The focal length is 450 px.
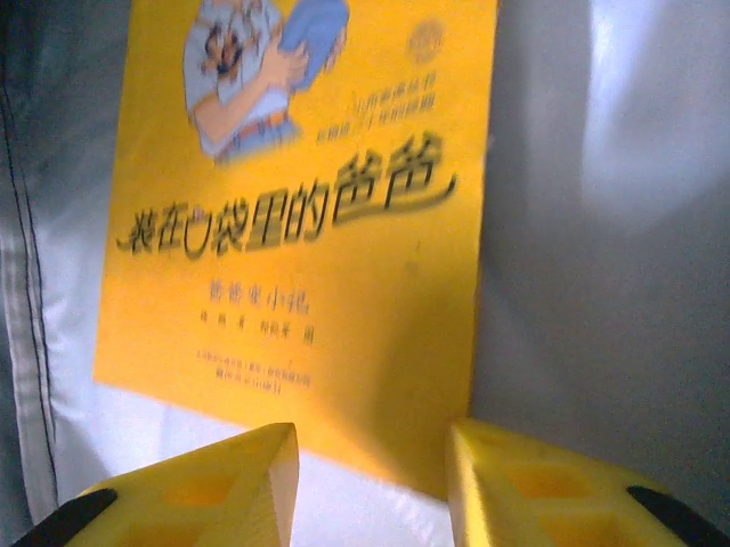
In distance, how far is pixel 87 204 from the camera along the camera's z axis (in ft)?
0.632

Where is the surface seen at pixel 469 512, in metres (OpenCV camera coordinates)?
(0.017, 0.040, 0.073)

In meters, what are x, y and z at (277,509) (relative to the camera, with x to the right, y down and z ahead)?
(-0.015, 0.041, 0.076)

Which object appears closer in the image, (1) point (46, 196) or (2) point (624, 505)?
(2) point (624, 505)

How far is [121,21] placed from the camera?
180 mm

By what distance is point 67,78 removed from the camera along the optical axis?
20.2 centimetres

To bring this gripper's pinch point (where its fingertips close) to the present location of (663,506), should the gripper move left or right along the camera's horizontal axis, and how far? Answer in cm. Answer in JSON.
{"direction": "right", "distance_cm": 3.8}

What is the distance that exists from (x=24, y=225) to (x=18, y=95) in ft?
0.219

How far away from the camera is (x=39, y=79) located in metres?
0.214

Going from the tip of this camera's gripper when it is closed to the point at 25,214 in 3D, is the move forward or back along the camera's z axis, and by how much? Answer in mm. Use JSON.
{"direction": "forward", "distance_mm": 122}

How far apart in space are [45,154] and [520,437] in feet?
0.787

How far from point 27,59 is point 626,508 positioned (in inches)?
11.51

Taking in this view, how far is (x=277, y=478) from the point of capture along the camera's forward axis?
0.250 feet

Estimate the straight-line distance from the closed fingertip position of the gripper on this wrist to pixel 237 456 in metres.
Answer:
0.030

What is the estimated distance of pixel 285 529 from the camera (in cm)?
8.2

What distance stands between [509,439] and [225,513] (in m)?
0.049

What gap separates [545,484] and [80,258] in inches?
7.96

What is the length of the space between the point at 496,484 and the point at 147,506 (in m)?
0.049

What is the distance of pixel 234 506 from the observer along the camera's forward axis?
0.198 ft

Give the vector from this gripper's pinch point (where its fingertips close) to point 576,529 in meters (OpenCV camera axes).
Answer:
(0.027, -0.001, -0.034)

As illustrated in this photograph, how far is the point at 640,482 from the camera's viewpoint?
0.065 metres

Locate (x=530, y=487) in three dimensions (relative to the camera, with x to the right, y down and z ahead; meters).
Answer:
(0.027, 0.035, 0.072)

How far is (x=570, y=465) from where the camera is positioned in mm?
70

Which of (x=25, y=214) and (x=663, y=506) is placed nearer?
(x=663, y=506)
